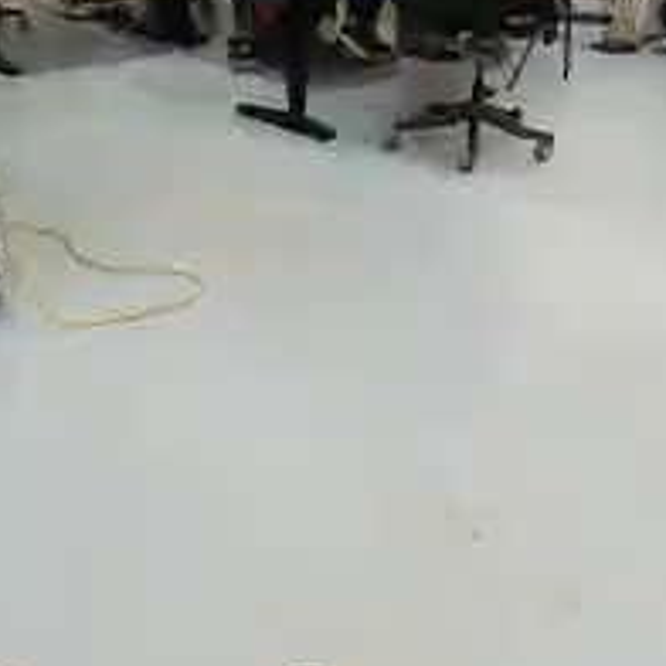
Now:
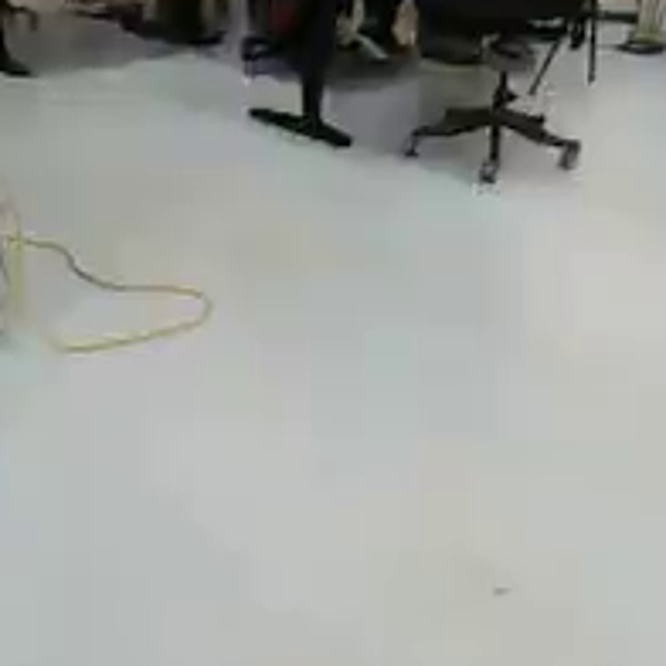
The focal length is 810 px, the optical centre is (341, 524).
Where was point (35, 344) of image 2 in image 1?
[36, 321]
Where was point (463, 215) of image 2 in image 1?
[441, 202]
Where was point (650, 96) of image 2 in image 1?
[623, 92]
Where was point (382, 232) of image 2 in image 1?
[364, 219]
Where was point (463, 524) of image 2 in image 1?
[440, 477]
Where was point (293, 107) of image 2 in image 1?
[279, 102]
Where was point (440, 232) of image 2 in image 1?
[419, 219]
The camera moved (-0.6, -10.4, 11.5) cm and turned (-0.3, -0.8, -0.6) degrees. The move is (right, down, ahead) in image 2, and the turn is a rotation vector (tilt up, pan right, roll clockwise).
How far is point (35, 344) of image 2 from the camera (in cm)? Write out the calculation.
Same point in image 1: (36, 321)
Lens distortion: small
Without the rotation = (36, 321) rotated by (0.3, 0.8, 0.6) degrees = (51, 314)
Disparity in y = 314 - 344 = -30 px
Pixels from centre = 314 - 524 = -210 px
Depth = (focal length * move down - pixels from centre * move ahead) / disparity = (810 * (-10.4) - (-210) * 11.5) / (-30) = (-8424 - (-2415)) / (-30) = -6009 / (-30) = 200.3 cm
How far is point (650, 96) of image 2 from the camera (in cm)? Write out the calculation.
Same point in image 1: (623, 92)
Lens distortion: small
Without the rotation = (623, 92) rotated by (0.3, 0.8, 0.6) degrees = (641, 87)
Disparity in x = 641 - 650 = -9 px, too small to triangulate
Estimated depth: about 424.4 cm
